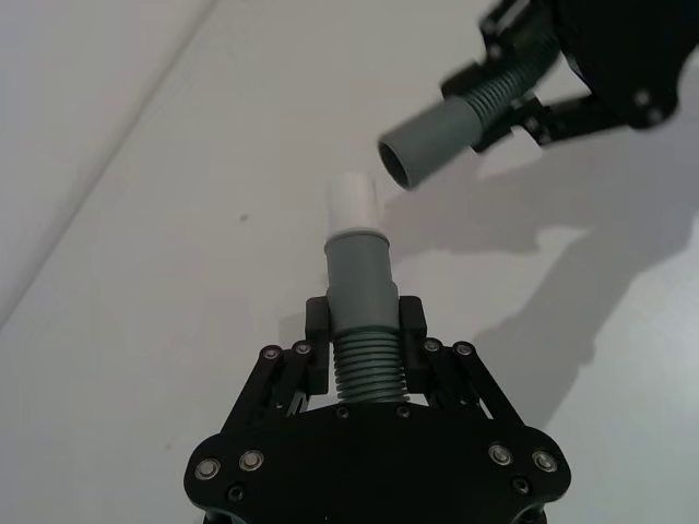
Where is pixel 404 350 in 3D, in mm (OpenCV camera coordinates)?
(20, 31, 152)

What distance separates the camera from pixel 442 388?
5.31 inches

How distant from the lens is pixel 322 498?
0.292 feet

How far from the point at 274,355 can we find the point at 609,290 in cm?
22.5

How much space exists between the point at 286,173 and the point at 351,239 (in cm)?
19.5

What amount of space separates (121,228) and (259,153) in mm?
132

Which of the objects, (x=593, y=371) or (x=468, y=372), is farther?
(x=593, y=371)

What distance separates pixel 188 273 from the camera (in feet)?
1.071

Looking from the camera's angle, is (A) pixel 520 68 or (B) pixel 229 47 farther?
(B) pixel 229 47

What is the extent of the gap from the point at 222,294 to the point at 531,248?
0.713ft

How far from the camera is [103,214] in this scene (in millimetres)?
367

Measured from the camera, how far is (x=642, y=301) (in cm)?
26.2

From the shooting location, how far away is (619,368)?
0.249 meters

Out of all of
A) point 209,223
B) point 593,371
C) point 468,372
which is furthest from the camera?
point 209,223

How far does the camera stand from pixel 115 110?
0.403 m

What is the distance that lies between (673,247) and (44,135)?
0.471 m

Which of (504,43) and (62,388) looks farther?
(62,388)

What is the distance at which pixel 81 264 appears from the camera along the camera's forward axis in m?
0.350

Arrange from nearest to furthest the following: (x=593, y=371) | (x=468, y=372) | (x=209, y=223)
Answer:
(x=468, y=372) < (x=593, y=371) < (x=209, y=223)

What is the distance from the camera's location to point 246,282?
31.1 cm

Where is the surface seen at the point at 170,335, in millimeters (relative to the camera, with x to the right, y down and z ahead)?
(-127, 52, 306)

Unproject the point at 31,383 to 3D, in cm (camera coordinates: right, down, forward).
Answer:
(-23.0, 8.7, 30.8)

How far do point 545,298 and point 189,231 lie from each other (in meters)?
0.268
